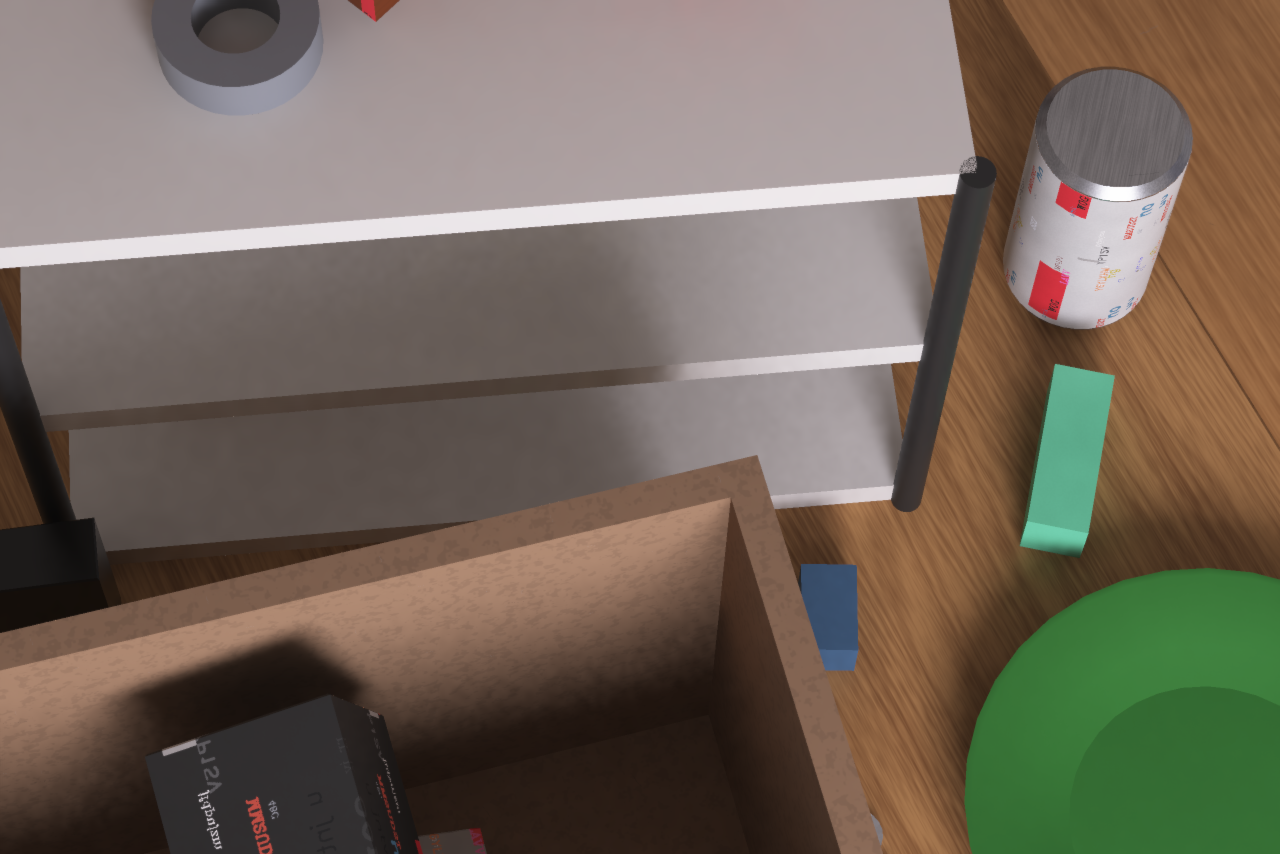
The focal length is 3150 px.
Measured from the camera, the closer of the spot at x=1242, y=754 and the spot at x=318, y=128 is the spot at x=318, y=128.
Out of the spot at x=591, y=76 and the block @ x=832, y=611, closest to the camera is the spot at x=591, y=76.
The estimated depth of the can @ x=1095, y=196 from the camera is 131 centimetres.
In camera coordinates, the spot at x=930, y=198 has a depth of 144 centimetres.
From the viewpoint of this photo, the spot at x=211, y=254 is 126 centimetres away.
